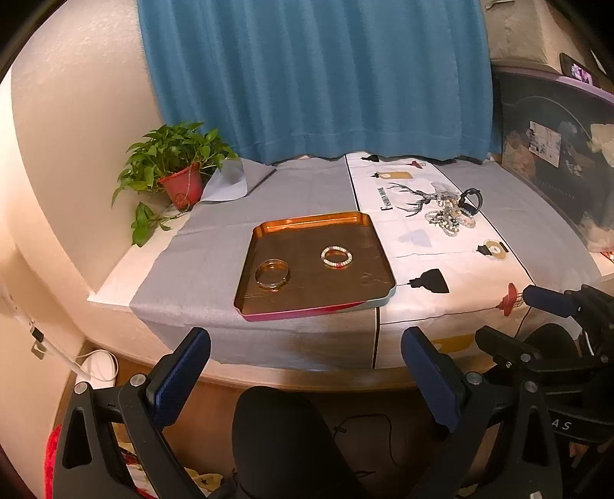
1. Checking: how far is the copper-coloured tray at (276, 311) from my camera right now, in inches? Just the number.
14.0
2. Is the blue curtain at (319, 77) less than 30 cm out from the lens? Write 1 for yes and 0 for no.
0
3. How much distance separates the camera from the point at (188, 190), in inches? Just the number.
26.6
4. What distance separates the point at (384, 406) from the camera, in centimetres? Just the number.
62.1
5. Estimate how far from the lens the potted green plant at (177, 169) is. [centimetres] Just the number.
64.8
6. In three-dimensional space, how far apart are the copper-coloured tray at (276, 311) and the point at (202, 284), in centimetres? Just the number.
17.5
